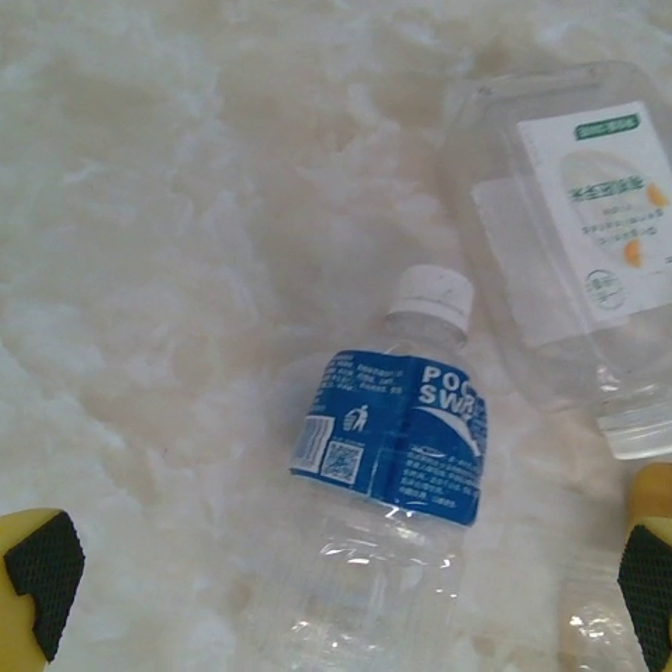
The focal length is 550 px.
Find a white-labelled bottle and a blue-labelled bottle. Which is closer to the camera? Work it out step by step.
White-labelled bottle: pixel (599, 240), depth ≈ 21.3 cm
Blue-labelled bottle: pixel (394, 441), depth ≈ 17.0 cm
Comparison: 17.0 < 21.3
Answer: blue-labelled bottle
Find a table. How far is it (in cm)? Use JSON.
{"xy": [118, 280], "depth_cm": 23.2}
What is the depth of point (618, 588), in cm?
23.0
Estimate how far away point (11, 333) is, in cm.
22.0
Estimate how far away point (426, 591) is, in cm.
21.9
